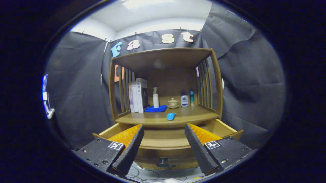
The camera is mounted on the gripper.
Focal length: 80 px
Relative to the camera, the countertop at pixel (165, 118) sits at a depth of 38.0 cm.
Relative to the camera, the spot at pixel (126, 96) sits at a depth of 54.0 cm.
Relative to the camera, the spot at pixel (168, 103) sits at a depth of 68.7 cm.
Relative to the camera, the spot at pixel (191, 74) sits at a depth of 68.2 cm.
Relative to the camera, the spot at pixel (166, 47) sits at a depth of 96.6 cm.
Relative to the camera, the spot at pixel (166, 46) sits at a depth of 96.5 cm.
